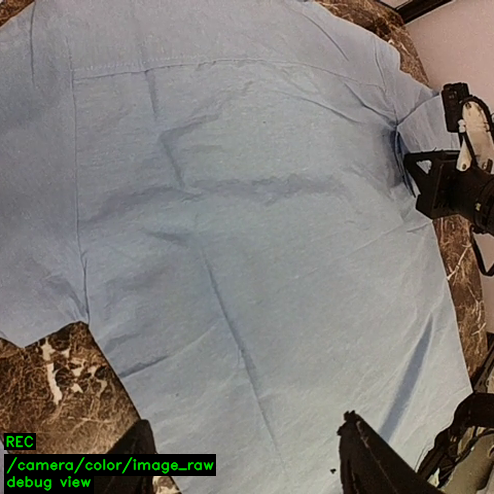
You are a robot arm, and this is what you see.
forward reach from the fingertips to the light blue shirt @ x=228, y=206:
19.2 centimeters
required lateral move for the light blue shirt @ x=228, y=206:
left
